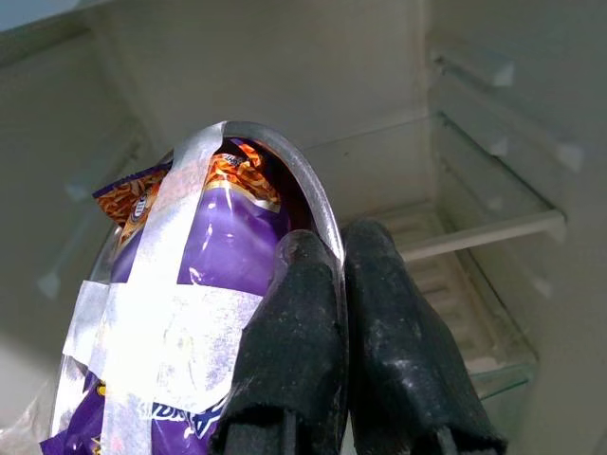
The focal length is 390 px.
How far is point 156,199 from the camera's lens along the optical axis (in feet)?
0.444

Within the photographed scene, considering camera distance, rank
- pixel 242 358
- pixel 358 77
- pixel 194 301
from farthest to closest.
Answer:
pixel 358 77 → pixel 194 301 → pixel 242 358

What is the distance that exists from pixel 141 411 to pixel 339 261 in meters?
0.071

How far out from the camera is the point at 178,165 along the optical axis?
0.442 ft

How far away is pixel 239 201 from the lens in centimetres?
12.0

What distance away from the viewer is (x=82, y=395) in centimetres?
12.5

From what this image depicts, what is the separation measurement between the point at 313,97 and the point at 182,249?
0.339m

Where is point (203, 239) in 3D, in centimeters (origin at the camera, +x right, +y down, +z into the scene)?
(-3.0, 0.5, 11.5)

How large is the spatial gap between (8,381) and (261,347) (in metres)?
0.240

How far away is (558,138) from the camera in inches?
9.98

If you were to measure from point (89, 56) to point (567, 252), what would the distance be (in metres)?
0.446

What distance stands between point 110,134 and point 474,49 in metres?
0.348

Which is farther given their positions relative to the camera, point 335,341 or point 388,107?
point 388,107

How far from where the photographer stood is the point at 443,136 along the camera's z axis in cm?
43.8

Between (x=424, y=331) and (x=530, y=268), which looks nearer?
(x=424, y=331)

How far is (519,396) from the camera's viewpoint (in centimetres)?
36.0

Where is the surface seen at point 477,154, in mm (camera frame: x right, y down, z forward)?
(170, -68, 371)

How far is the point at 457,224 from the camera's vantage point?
0.460 metres

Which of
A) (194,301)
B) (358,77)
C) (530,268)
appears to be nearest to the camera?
(194,301)

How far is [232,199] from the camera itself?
119 mm

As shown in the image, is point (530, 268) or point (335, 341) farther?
point (530, 268)

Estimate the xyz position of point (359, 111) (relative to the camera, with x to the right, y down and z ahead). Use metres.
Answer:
(0.063, -0.126, 0.428)
